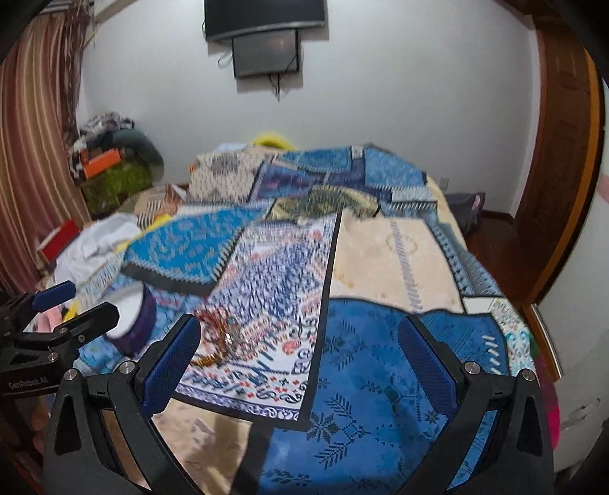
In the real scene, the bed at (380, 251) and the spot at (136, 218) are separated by 1067 mm, point to point.
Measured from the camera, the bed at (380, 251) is 328 mm away.
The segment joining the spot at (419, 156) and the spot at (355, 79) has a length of 672 mm.
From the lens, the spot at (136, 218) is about 915 mm away.
